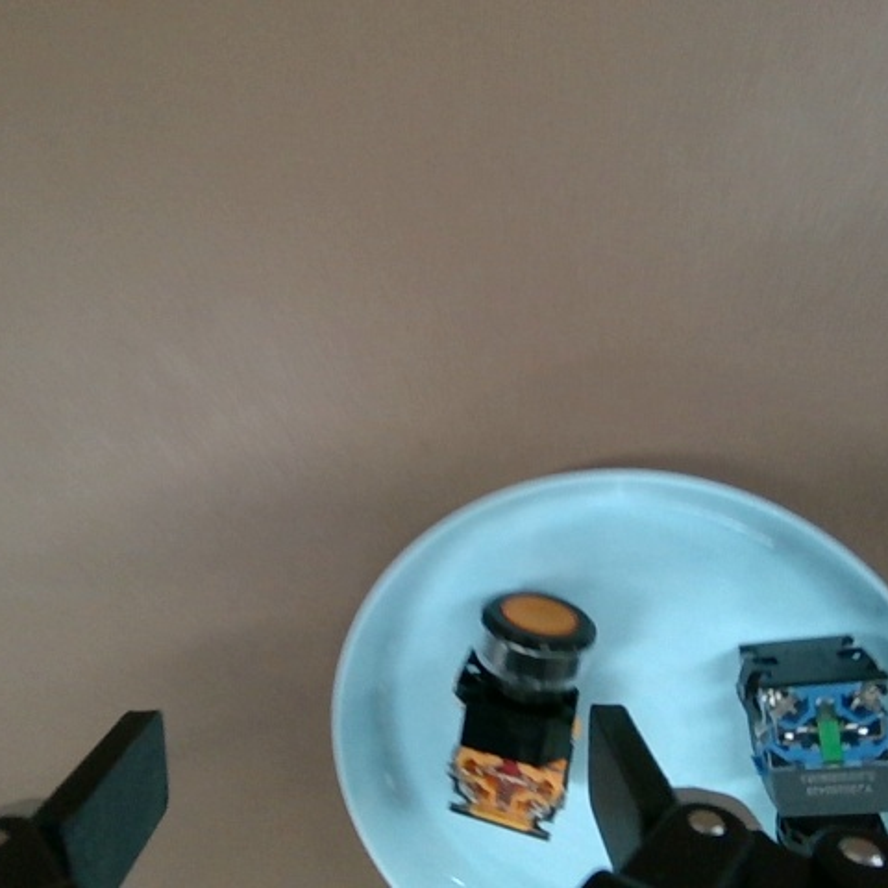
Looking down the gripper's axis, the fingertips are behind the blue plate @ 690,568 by five centimetres.
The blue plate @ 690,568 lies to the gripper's right.
